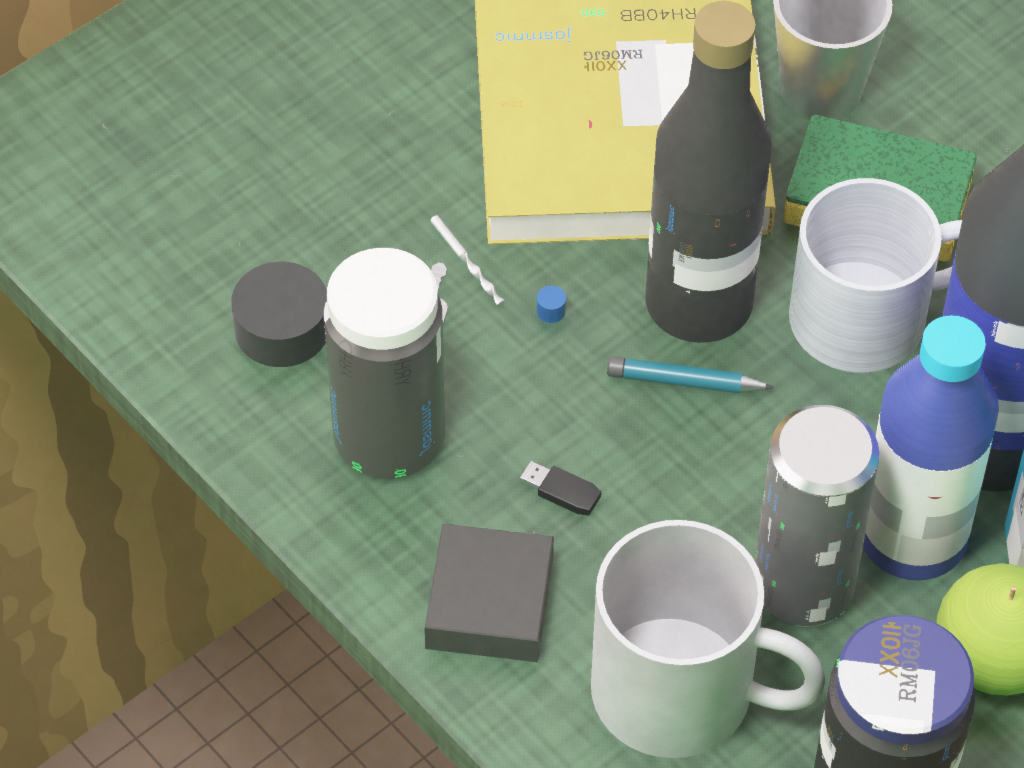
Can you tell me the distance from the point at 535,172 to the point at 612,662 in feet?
1.121

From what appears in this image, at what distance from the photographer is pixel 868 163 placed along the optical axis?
5.819ft

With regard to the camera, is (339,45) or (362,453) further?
(339,45)

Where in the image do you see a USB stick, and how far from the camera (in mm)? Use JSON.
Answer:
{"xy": [562, 488], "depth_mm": 1673}

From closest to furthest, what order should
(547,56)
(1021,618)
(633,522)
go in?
1. (1021,618)
2. (633,522)
3. (547,56)

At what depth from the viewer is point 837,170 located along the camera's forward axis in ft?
5.809

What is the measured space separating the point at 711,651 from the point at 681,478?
10.9cm

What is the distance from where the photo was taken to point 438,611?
1.612m

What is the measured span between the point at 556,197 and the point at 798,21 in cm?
18.4

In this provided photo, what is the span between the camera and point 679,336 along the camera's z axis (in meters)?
1.735

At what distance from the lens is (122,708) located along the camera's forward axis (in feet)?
8.549

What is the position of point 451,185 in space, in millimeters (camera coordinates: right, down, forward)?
(-34, -113, 1797)

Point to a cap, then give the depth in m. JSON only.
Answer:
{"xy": [551, 304], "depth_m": 1.734}

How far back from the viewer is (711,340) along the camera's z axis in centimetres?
173.5

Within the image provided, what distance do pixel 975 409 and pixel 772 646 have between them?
152 millimetres

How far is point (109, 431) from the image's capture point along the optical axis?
2.309 metres

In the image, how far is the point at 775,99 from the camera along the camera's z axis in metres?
1.834

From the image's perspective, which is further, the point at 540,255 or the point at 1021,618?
the point at 540,255

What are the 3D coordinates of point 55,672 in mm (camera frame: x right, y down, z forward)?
(-359, 227, 2491)
